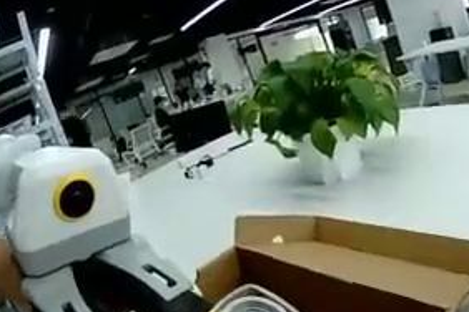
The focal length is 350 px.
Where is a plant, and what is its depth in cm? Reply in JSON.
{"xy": [321, 90], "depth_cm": 66.2}
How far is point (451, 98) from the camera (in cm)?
359.8
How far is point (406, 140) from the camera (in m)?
0.843
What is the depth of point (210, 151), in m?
1.669
